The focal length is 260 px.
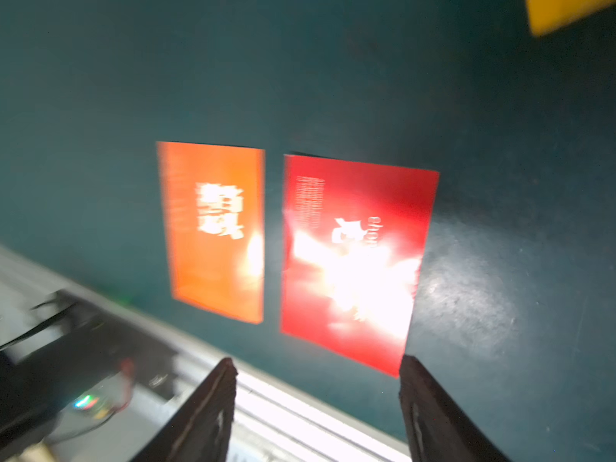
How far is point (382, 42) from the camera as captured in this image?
161mm

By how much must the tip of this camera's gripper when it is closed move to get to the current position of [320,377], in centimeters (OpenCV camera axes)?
(1.0, 7.2, 13.6)

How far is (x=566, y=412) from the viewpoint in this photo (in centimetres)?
16.7

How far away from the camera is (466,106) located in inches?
6.00

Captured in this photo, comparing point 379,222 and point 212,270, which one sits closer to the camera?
point 379,222

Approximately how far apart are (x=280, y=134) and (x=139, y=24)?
0.162m

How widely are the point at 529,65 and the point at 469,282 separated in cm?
12.1

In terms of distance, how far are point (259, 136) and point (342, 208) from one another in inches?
3.31

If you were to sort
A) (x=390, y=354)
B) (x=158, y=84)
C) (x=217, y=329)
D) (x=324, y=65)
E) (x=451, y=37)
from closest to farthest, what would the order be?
(x=451, y=37) < (x=324, y=65) < (x=390, y=354) < (x=158, y=84) < (x=217, y=329)

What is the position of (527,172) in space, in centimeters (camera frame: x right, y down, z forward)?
(12.7, -3.2, 14.9)

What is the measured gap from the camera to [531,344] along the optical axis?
0.166 metres

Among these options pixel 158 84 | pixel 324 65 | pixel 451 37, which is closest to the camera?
pixel 451 37

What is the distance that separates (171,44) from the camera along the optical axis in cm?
21.5

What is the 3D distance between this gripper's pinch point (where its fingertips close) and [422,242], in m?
0.120

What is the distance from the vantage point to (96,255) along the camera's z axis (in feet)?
1.029

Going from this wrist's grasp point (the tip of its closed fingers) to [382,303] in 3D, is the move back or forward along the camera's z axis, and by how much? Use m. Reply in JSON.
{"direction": "forward", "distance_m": 0.101}

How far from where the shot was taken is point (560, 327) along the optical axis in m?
0.159

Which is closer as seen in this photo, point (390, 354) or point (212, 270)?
point (390, 354)

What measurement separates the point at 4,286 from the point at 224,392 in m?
0.561

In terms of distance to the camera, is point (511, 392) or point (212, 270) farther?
point (212, 270)

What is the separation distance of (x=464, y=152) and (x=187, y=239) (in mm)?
240

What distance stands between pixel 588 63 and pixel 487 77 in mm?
44

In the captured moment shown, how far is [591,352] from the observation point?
0.156 m

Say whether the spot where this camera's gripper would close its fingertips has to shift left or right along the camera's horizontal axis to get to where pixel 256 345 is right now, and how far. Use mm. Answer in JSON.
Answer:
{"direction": "left", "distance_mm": 50}

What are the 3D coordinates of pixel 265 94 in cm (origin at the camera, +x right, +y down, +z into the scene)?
(-3.2, -9.7, 19.5)

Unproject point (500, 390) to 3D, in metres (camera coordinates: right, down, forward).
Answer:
(0.133, 0.103, 0.179)

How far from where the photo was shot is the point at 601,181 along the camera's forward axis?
13.8cm
